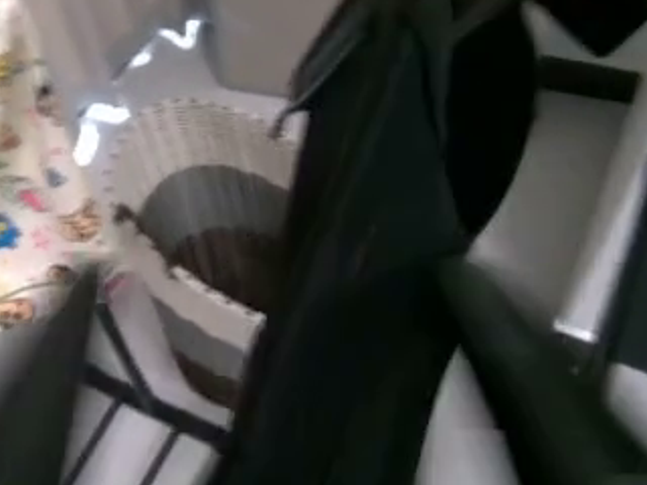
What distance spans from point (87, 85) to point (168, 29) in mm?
412

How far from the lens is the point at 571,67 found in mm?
1735

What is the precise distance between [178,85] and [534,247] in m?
1.07

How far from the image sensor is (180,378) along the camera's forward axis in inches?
50.69

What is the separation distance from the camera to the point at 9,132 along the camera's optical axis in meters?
0.55

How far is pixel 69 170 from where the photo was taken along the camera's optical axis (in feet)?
1.99

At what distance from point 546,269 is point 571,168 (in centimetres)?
30.4

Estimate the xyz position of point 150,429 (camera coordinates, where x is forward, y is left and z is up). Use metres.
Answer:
(1.231, 0.336, -0.366)

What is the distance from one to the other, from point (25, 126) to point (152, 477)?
825 mm

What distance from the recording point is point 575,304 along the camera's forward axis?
3.941ft

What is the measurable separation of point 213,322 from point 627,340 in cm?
61.7

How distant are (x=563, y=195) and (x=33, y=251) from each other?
48.60 inches

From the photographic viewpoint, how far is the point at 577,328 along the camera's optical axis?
48.28 inches

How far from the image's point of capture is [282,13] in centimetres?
170.2

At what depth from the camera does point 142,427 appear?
123.1 cm

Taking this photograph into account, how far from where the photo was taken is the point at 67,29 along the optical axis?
1.62 m

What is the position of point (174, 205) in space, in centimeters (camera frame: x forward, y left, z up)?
(128.2, 29.4, 7.3)

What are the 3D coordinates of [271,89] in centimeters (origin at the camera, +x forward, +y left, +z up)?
(186.2, 14.9, 42.1)
